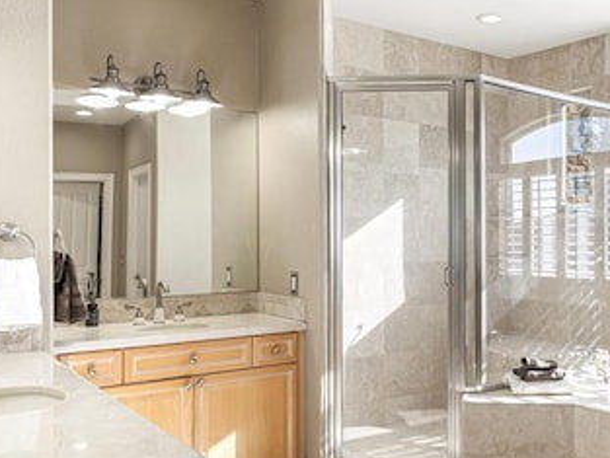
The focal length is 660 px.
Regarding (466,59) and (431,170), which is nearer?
(431,170)

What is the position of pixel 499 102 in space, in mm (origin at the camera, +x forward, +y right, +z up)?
(3421, 1038, 676)

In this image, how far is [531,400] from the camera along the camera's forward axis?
3.09 m

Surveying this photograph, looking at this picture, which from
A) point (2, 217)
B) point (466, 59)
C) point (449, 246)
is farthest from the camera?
point (466, 59)

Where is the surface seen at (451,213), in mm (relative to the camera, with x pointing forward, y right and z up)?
(3391, 769, 82)

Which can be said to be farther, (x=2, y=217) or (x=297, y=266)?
(x=297, y=266)

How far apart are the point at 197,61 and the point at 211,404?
74.8 inches

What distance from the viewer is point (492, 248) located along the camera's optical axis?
3361mm

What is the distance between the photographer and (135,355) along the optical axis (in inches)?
123

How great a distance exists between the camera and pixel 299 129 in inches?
144

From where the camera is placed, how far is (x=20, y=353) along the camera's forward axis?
2.80 metres

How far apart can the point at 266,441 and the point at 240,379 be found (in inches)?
14.4

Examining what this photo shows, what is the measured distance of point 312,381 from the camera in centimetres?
349

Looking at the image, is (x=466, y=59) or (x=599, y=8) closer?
(x=599, y=8)

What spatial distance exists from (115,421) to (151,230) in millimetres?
2129

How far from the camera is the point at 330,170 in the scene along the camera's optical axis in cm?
347

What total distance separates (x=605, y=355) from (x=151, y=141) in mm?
2878

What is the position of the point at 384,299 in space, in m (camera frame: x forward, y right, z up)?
(3.54, 0.44, -0.38)

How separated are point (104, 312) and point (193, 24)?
166 centimetres

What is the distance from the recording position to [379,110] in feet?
11.5

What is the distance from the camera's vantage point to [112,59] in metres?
3.65

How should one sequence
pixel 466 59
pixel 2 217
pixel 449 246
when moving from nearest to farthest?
pixel 2 217
pixel 449 246
pixel 466 59

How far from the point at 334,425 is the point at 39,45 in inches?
86.1
